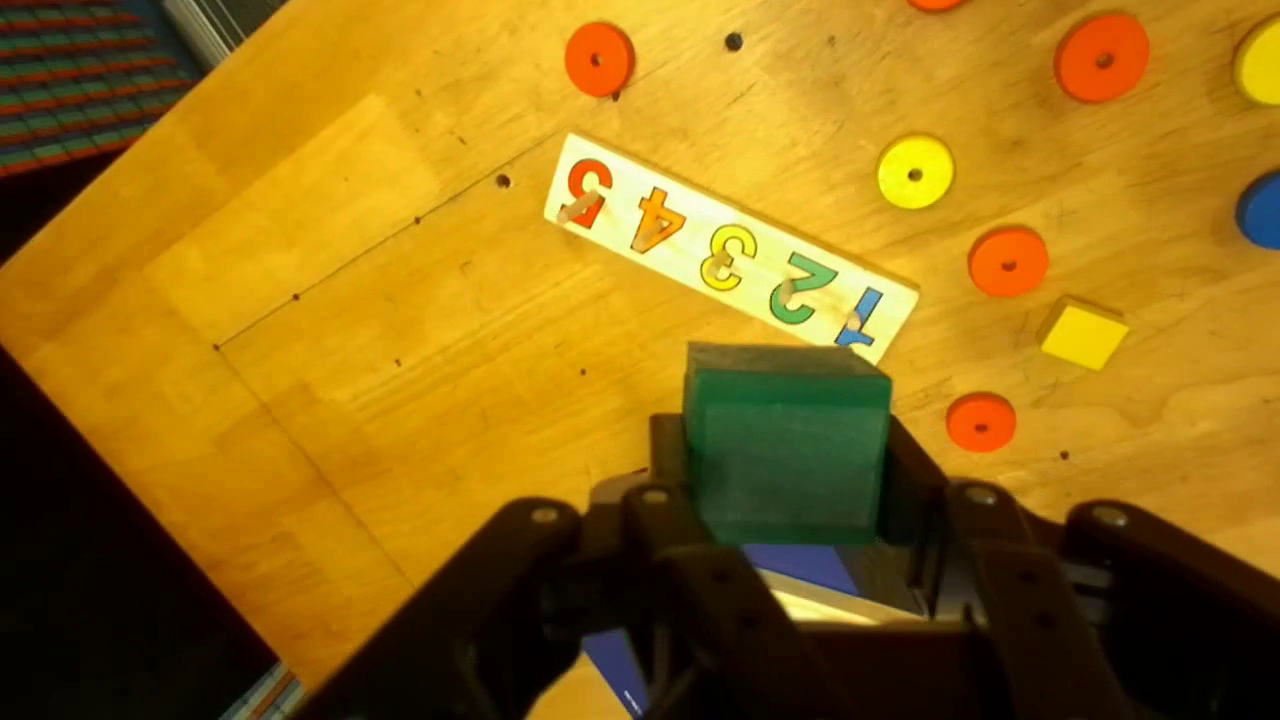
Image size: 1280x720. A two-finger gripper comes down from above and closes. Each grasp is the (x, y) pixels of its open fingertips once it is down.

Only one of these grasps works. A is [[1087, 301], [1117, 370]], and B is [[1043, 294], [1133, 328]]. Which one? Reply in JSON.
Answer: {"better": "B", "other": "finger_hits_object"}

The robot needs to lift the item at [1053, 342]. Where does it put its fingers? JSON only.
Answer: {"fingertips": [[1027, 308], [1128, 345]]}

